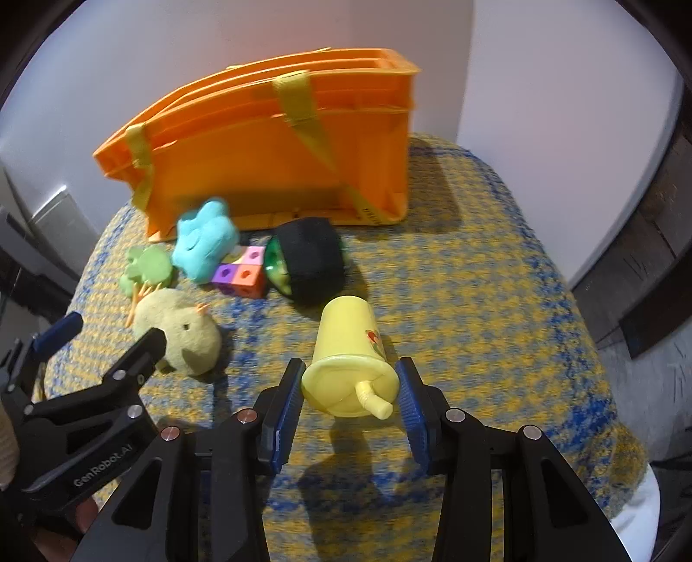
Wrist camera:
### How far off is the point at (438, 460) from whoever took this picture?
6.1 cm

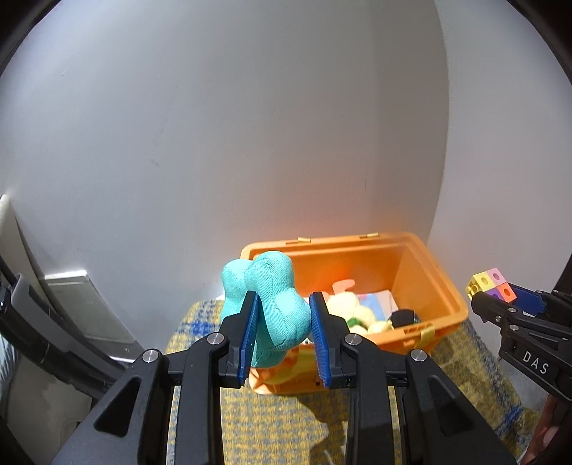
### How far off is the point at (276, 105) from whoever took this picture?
29.2 cm

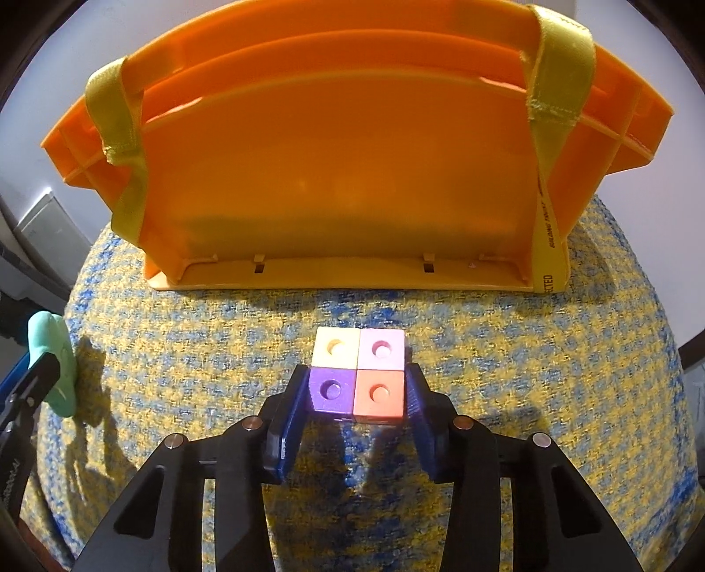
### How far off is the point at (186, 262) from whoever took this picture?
14.5 cm

